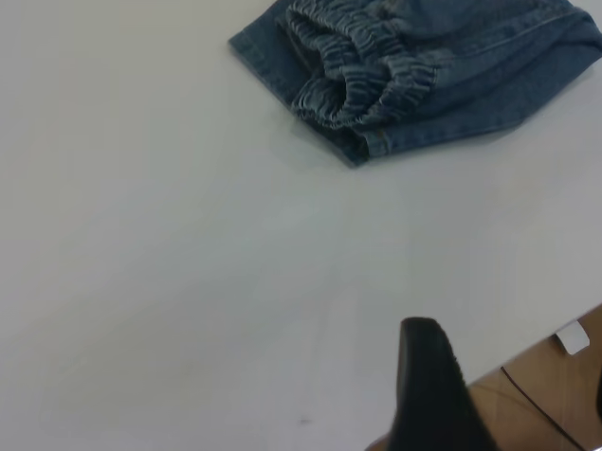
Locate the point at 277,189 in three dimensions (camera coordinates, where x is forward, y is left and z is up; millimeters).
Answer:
(491, 20, 30)

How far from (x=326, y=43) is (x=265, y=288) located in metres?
0.221

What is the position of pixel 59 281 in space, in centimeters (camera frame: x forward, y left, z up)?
(45.2, 18.6, -4.4)

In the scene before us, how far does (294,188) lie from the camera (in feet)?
1.614

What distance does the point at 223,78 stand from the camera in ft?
1.785

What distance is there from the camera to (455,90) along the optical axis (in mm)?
499

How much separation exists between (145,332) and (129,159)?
0.155m

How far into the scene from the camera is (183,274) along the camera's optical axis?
45.6cm

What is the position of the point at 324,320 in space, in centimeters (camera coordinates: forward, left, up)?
(44.0, -1.8, -7.3)

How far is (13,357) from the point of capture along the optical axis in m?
0.425

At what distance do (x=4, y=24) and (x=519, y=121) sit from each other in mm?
492

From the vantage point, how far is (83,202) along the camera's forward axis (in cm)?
48.4

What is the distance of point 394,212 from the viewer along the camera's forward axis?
1.581 feet

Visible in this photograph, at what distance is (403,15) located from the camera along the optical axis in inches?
20.60

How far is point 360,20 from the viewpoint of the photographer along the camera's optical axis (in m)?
0.521

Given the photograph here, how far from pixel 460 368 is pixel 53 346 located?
39.4cm

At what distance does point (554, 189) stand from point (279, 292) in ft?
0.822

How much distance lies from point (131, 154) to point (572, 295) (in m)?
0.378
